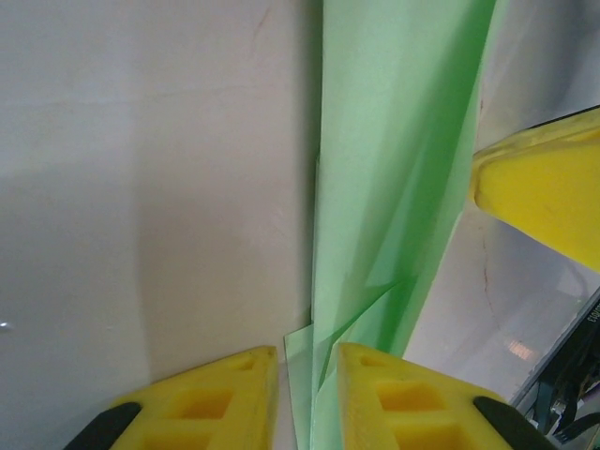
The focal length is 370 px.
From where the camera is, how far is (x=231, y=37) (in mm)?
63

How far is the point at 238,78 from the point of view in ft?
0.216

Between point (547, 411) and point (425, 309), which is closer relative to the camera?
point (425, 309)

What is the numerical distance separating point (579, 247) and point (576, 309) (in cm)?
24.2

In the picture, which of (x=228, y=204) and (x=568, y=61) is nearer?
(x=228, y=204)

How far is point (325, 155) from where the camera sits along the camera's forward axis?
0.268 ft

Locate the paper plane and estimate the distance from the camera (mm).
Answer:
(394, 169), 97 mm

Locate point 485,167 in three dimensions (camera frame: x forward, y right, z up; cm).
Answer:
(10.8, 5.4, 1.7)

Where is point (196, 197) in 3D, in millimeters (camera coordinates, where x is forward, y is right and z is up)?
(67, -19, 5)

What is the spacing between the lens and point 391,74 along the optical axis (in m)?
0.087

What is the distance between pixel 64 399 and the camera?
6.3 centimetres

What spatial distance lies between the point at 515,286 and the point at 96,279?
0.187m

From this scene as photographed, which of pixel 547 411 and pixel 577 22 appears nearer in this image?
pixel 577 22

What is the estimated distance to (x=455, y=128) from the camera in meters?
0.109

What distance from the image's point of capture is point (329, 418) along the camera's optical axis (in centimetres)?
11.2

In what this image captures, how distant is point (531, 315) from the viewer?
0.693 feet

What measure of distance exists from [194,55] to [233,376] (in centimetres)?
6.0

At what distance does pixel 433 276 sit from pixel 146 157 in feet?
0.327
